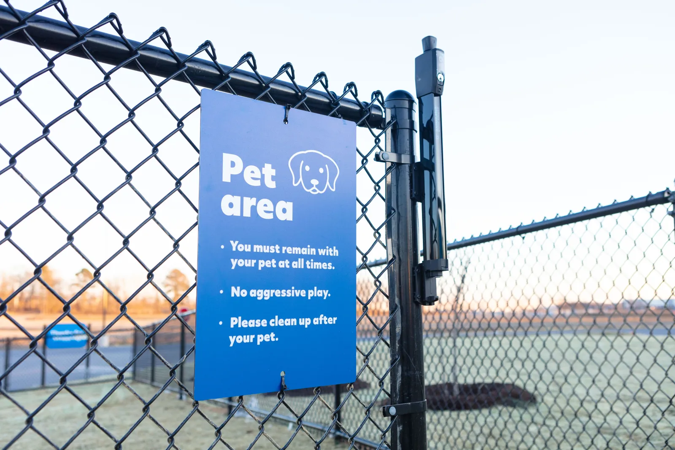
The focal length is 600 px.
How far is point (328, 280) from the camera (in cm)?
100.7
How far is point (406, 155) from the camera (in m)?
1.155
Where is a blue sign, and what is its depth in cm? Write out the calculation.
Position in the image: (273, 249)
Opposite edges: (273, 106), (273, 389)
Size in the image = 389 - 106 = 283 px
Physical size ≈ 45.5 cm
Depth = focal length * physical size / size in the image = 600 * 45.5 / 283 = 96.5 cm
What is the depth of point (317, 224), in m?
1.010
